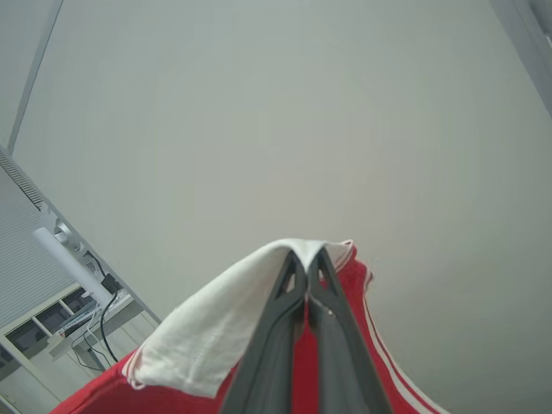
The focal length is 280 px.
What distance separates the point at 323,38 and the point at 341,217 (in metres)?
0.256

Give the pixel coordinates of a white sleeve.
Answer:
(206,340)

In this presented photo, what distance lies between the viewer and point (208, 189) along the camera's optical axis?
21.83 inches

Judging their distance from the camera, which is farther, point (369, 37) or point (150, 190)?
point (150, 190)

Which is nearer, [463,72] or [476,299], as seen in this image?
[463,72]

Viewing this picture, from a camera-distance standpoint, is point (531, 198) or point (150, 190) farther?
point (150, 190)

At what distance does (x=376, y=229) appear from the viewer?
45.3 centimetres

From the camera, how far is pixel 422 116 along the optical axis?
366mm

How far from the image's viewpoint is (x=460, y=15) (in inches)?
11.94

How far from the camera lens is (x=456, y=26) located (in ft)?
1.015

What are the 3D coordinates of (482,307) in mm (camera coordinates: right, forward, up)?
(340, 420, -164)

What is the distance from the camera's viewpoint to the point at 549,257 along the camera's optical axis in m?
0.353

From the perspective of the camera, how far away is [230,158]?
506 mm

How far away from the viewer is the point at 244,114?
1.520ft

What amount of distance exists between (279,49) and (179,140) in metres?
0.243

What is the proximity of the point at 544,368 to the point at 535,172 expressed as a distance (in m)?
0.350

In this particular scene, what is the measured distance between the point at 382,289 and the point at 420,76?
0.342 meters

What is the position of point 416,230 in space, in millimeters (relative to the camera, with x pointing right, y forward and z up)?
(220, 426, -36)
